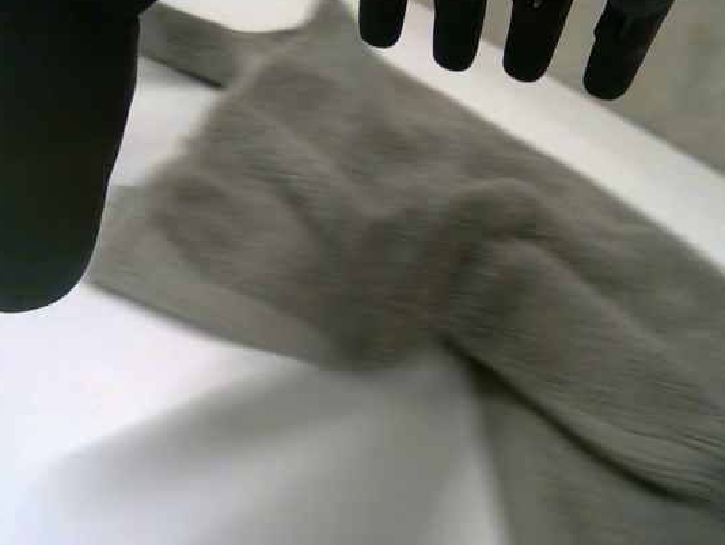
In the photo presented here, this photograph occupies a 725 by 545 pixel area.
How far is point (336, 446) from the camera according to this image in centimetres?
22.7

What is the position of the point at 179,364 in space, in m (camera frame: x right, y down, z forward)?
(-0.079, 0.040, 0.231)

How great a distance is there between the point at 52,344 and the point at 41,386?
0.02 meters

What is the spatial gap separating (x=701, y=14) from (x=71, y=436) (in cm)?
70.6

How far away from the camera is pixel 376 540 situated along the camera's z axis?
0.21 metres

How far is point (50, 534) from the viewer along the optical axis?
0.584ft

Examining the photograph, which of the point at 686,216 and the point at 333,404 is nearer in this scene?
the point at 333,404

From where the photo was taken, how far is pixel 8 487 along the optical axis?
18.4cm

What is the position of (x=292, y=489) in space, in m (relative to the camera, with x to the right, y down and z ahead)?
(-0.027, 0.085, 0.210)

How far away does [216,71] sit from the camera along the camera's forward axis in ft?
1.35

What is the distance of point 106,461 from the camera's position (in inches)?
7.79

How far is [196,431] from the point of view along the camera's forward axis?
0.21 m

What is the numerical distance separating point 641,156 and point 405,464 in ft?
1.58

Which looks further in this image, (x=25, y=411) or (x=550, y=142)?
(x=550, y=142)

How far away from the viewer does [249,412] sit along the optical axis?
0.742 ft

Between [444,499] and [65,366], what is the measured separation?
0.17 metres

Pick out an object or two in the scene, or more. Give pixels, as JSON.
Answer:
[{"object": "towel", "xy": [470, 276]}]

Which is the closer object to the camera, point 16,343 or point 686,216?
point 16,343
